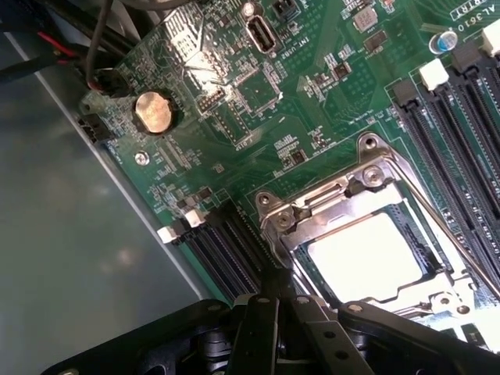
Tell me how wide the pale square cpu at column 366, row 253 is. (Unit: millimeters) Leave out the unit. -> 42
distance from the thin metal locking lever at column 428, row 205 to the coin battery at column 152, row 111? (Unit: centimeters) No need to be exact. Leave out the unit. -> 13
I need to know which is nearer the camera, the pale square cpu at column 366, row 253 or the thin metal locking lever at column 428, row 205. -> thin metal locking lever
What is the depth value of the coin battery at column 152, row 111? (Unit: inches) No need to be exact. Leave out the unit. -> 6
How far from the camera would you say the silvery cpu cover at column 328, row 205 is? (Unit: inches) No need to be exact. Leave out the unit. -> 6
